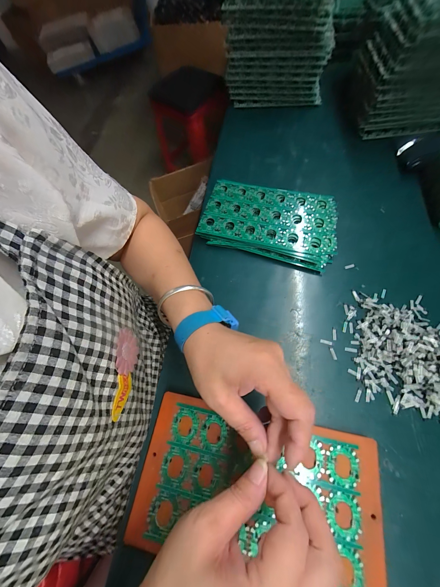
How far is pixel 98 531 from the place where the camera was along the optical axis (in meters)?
0.244

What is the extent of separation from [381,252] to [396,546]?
0.346m

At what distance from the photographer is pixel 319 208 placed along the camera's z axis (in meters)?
0.372

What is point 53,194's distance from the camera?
0.152 m

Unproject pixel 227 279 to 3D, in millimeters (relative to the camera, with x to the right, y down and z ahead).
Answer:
(12, -21, 352)

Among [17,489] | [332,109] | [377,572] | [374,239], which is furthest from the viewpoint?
[332,109]

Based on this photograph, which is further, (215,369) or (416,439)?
(416,439)

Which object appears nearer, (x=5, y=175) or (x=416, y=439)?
(x=5, y=175)

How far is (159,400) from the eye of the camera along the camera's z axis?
0.284 metres

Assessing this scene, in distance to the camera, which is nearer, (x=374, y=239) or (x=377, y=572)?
(x=377, y=572)

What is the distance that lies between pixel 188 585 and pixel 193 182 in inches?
48.69

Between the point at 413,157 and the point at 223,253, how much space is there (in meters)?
0.402

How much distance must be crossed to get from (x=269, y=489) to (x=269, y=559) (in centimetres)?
3.6

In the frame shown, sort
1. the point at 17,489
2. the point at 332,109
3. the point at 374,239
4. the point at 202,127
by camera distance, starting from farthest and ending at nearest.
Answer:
1. the point at 202,127
2. the point at 332,109
3. the point at 374,239
4. the point at 17,489

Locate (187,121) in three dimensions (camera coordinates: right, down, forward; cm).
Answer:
(-18.0, -96.3, 125.9)

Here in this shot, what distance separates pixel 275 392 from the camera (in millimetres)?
157

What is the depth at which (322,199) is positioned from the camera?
37.9 centimetres

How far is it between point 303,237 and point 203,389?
10.93 inches

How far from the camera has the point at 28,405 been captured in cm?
12.1

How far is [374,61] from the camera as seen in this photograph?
40.2 cm

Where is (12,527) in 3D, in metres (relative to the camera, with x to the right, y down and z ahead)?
(-0.117, 0.131, 0.127)

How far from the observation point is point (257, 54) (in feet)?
1.555

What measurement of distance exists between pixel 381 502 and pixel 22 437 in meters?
0.309
